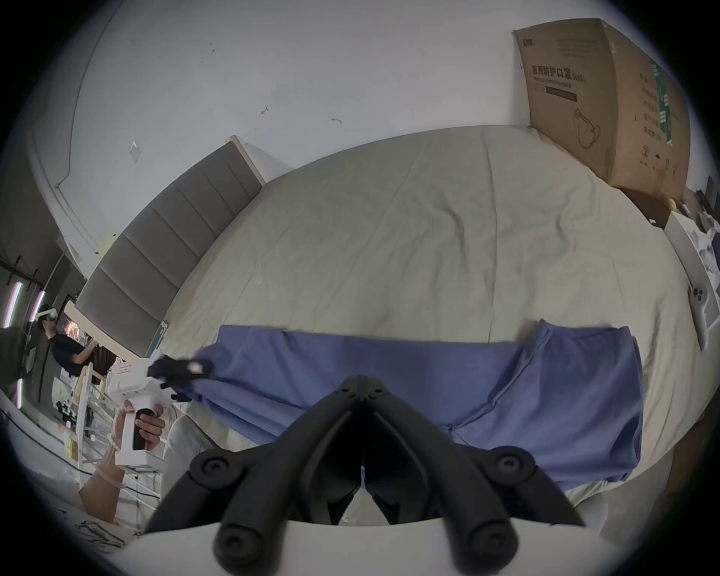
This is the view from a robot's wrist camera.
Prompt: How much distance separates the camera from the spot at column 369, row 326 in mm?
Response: 274 millimetres.

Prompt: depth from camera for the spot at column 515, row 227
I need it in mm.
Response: 281 millimetres.

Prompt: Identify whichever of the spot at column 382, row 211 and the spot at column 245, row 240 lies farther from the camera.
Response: The spot at column 245, row 240.

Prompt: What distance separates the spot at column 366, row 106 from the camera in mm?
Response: 742 millimetres.

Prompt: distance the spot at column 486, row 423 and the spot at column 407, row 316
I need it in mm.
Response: 156 millimetres.

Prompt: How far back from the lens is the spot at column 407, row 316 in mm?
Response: 263 millimetres.

